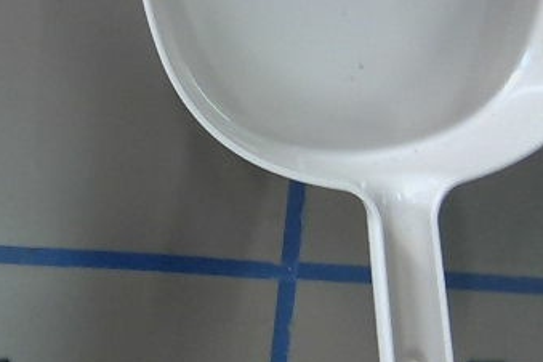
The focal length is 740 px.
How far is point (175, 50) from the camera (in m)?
0.370
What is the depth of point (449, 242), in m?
0.409
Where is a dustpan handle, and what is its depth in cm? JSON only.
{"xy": [412, 308], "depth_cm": 33.7}
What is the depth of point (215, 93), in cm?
39.0
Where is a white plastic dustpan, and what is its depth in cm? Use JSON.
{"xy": [380, 23], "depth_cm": 40.0}
